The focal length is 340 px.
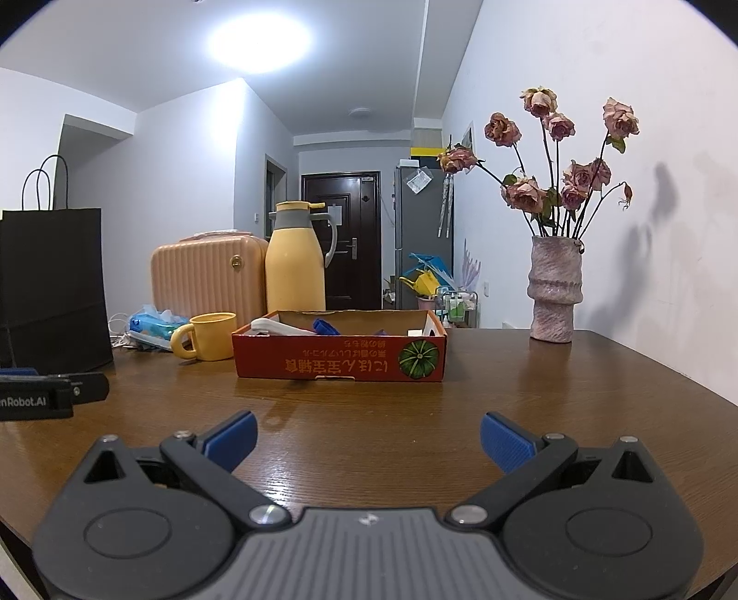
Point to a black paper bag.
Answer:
[51, 286]

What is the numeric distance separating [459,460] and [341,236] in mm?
4865

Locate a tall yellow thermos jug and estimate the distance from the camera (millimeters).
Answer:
[296, 259], 734 millimeters

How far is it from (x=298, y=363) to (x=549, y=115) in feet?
2.194

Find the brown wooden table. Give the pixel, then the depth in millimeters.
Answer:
[508, 393], 455 millimeters

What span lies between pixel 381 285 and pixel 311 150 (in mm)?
2339

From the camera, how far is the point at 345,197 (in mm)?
4765

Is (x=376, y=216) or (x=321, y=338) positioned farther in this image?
(x=376, y=216)

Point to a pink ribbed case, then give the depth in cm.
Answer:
(208,277), 73.5 cm

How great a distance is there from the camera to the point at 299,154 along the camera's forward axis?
4.632 m

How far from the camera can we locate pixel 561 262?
656 mm

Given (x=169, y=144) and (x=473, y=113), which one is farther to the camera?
(x=169, y=144)

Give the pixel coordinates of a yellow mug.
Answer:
(208, 336)

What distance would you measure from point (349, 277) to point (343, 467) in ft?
15.764

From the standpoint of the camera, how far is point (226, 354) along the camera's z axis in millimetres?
619

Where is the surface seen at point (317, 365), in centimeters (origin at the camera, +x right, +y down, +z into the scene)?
(-7.8, 4.7, 50.6)

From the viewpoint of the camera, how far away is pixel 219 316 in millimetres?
667

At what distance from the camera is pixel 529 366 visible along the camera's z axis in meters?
0.560

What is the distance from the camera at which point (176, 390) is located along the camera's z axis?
0.461 m

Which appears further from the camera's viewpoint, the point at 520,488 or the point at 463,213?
the point at 463,213

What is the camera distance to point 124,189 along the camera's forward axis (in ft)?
8.888

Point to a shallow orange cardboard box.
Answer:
(339, 358)

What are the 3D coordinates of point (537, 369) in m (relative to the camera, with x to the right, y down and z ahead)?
(0.287, 0.063, 0.540)
